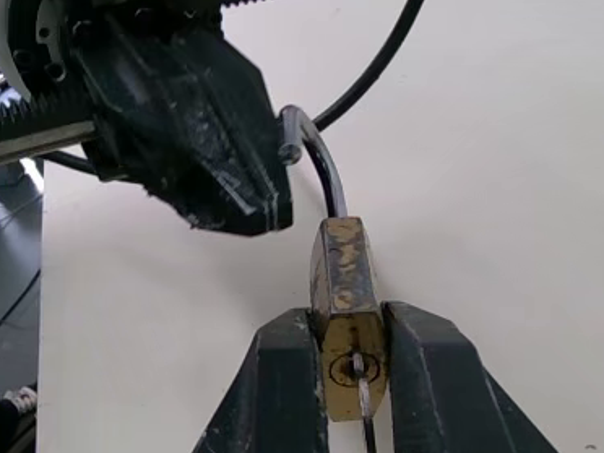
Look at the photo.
The spot at (226, 452) lies at roughly 6.6 centimetres from the camera.
Measured from the camera, the spot at (210, 159) is 10.7 centimetres away.
The range from the camera to the spot at (216, 78) is 12.3 centimetres.
The estimated depth of the spot at (375, 304) from the camera is 9.4 centimetres.
Judging by eye, the spot at (194, 273) is 31.9 centimetres from the camera.
From the spot at (194, 273) to the spot at (59, 52) it is 18.1 centimetres.
